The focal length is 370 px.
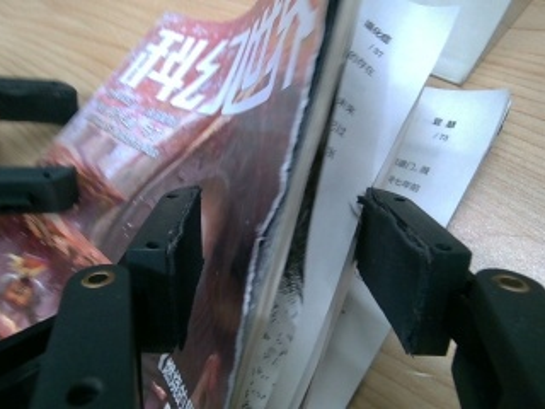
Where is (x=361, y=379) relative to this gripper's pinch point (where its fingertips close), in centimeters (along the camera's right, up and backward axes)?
(2.7, -4.8, -0.8)

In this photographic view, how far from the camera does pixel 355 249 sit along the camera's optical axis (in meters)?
0.105

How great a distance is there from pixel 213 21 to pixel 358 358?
0.186 metres

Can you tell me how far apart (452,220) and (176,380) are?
0.369ft

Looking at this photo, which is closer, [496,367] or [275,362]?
[496,367]

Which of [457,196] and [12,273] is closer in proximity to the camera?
[457,196]

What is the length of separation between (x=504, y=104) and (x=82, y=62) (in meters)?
0.229

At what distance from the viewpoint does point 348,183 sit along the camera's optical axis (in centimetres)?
10.7

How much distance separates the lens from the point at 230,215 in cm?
11.4

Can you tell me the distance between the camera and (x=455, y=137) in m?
0.144

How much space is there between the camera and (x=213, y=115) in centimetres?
16.9

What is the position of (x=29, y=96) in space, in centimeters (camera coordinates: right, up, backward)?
(-12.6, 5.6, -18.3)

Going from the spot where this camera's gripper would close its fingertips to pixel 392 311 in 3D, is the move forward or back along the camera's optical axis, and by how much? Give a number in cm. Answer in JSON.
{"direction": "back", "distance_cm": 2.6}

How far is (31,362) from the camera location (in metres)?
0.058

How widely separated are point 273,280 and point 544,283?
0.090 meters

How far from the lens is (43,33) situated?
0.818ft

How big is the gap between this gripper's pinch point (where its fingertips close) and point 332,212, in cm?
1.8

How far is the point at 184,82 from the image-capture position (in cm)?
18.3

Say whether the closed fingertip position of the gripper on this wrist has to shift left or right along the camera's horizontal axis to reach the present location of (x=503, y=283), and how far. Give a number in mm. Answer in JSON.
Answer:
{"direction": "right", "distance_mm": 41}

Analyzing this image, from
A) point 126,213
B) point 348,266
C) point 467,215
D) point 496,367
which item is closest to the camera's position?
point 496,367

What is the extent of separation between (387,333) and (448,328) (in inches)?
2.02

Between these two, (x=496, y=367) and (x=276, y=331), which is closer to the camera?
(x=496, y=367)

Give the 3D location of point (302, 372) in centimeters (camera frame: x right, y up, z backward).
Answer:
(0.9, -5.0, -11.1)

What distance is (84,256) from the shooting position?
0.511ft

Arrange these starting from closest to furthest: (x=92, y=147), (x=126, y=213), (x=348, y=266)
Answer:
(x=348, y=266) → (x=126, y=213) → (x=92, y=147)

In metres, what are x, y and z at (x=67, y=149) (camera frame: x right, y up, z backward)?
(-0.106, 0.029, -0.184)

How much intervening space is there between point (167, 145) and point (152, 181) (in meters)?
0.019
